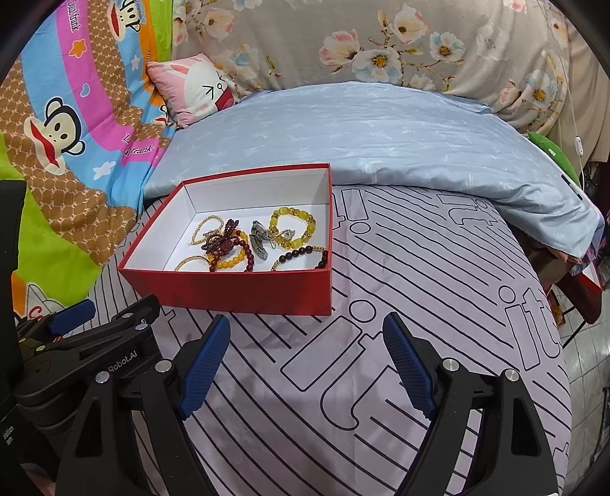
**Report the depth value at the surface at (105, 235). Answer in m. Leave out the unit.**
0.366

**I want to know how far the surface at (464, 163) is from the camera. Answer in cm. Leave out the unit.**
34.6

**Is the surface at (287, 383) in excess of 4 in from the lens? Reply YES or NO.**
YES

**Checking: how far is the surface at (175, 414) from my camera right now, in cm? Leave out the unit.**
5.1

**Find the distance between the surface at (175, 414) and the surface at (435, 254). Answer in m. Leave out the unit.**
0.281

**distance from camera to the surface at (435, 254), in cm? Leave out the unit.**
25.0

